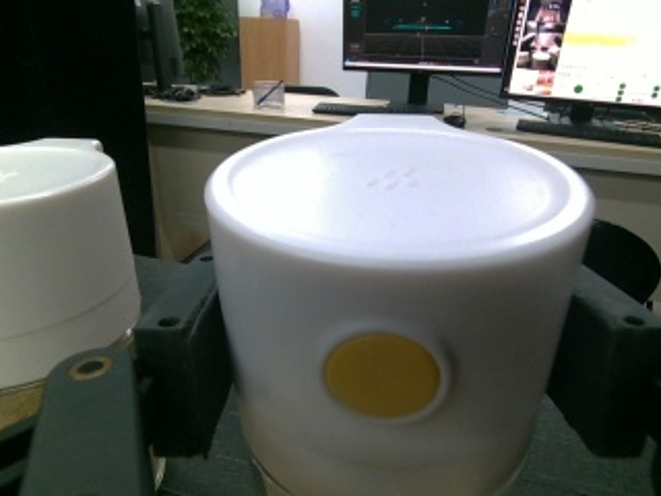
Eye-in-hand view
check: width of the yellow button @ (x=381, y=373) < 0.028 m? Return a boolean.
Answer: true
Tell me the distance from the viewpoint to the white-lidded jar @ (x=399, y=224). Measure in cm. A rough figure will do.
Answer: 6 cm from the camera.
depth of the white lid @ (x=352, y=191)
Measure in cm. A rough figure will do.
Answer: 7 cm from the camera.
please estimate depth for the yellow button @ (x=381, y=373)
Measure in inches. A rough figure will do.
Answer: The depth is 2 in.
